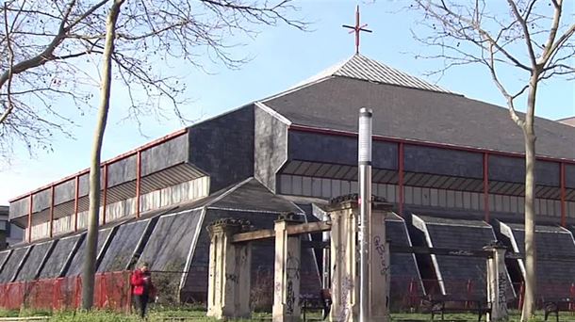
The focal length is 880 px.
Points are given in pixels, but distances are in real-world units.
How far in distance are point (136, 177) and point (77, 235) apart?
740 centimetres

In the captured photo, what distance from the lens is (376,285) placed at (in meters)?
18.9

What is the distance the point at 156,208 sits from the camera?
56.1m

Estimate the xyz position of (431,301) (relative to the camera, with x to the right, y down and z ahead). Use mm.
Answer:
(4186, 4103, 25516)

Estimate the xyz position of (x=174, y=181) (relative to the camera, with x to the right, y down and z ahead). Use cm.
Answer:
(-686, 123, 5338)

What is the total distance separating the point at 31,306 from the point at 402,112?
3075 centimetres

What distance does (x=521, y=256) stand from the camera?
98.1ft

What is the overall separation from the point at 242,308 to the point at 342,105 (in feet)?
106

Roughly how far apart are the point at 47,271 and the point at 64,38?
39.5m

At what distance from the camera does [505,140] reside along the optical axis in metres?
57.3

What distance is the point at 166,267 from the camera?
141ft

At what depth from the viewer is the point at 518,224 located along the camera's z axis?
177 ft

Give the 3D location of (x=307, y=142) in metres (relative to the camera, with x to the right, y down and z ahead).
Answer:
(1.12, -1.01, 48.25)

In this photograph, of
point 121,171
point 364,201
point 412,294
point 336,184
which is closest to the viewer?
point 364,201

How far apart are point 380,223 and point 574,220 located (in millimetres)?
42769

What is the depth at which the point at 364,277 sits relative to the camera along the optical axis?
13.5 m

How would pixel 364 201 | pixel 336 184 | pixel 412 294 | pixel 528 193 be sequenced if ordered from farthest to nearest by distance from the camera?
pixel 336 184 → pixel 412 294 → pixel 528 193 → pixel 364 201

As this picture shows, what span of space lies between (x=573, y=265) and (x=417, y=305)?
60.3ft

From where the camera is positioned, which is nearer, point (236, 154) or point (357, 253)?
point (357, 253)

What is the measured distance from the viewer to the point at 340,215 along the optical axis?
1975cm

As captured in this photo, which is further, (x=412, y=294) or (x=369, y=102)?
(x=369, y=102)

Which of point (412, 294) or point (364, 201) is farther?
point (412, 294)

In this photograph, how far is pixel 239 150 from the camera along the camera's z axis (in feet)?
168
